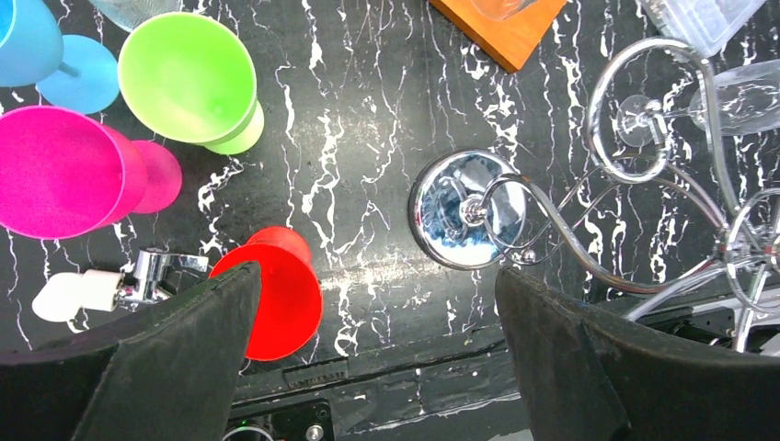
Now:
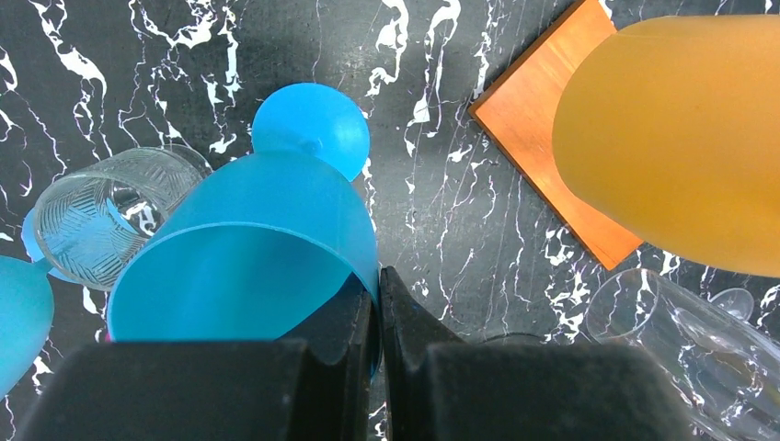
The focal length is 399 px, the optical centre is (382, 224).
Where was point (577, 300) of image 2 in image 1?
[506, 112]
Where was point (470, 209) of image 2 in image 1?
[393, 32]
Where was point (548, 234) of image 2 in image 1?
[463, 51]
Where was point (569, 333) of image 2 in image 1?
[510, 145]
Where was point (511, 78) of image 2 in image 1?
out of view
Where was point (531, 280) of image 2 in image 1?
[461, 94]
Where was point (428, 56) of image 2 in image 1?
out of view
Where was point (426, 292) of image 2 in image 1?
[374, 109]
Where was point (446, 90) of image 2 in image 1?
out of view
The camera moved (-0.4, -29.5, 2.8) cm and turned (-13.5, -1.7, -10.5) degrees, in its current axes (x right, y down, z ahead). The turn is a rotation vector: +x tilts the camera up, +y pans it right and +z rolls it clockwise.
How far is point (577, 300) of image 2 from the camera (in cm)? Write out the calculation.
Same point in image 1: (506, 112)
Lens distortion: small
With the camera's turn undone = (506, 112) rotated by (13.5, 1.7, 10.5) degrees = (561, 30)
Disparity in y = 30 - 300 = -270 px
Pixels from centre = 30 - 224 = -194 px
Depth = (focal length * move down - pixels from centre * move ahead) / disparity = (399 * (-29.5) - (-194) * 2.8) / (-270) = (-11770.5 - (-543.2)) / (-270) = -11227.3 / (-270) = 41.6 cm
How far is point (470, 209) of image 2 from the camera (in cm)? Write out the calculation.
Same point in image 1: (393, 32)
Lens distortion: small
With the camera's turn undone = (393, 32) rotated by (13.5, 1.7, 10.5) degrees = (458, -94)
Disparity in y = -94 - 209 = -303 px
Pixels from centre = -94 - 224 = -318 px
Depth = (focal length * move down - pixels from centre * move ahead) / disparity = (399 * (-29.5) - (-318) * 2.8) / (-303) = (-11770.5 - (-890.4)) / (-303) = -10880.1 / (-303) = 35.9 cm
